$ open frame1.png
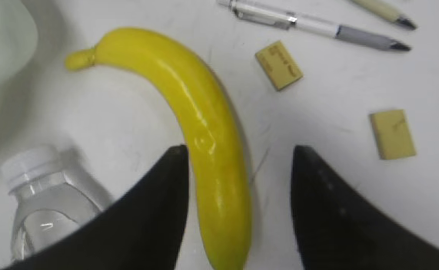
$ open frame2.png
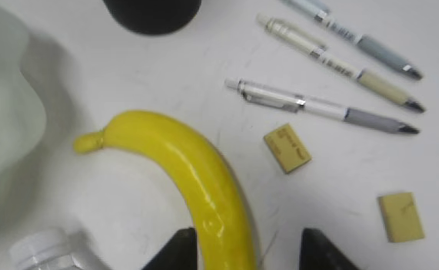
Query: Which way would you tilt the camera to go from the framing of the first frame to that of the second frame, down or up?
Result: up
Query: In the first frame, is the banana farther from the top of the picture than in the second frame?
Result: no
